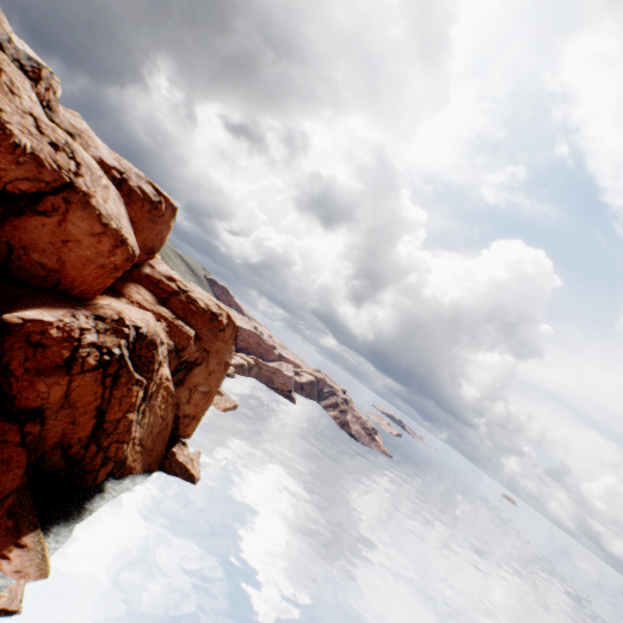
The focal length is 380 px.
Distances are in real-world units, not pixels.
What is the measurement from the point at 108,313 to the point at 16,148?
48.0 feet

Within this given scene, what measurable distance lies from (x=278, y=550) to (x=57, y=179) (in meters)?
46.7

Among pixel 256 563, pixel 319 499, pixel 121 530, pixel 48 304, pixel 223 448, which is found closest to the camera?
pixel 48 304

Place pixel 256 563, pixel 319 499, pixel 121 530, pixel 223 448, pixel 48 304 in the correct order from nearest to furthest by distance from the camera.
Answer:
1. pixel 48 304
2. pixel 121 530
3. pixel 256 563
4. pixel 223 448
5. pixel 319 499

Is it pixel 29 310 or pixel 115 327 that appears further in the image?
pixel 115 327

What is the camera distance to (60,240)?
1412 inches

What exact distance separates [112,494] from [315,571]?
1051 inches

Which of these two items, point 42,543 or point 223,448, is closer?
point 42,543

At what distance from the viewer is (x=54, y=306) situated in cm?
3390

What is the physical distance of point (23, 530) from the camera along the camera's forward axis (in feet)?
93.6

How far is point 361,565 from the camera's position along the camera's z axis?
187ft

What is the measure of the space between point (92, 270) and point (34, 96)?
16077mm

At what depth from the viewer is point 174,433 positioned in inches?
2146

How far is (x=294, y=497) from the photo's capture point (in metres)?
64.5

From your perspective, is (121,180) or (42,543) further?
(121,180)

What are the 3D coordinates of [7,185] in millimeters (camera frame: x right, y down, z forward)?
(-24154, -10038, 32340)

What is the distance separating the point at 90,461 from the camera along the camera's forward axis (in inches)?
1452

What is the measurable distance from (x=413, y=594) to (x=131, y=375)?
2148 inches

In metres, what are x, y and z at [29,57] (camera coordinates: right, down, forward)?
(-26.44, -23.87, 38.06)

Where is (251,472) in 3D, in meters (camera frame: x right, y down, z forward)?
(-9.72, 26.43, 63.37)

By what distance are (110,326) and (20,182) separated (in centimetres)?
1344

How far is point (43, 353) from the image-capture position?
3120 centimetres

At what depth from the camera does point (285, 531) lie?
5276 centimetres
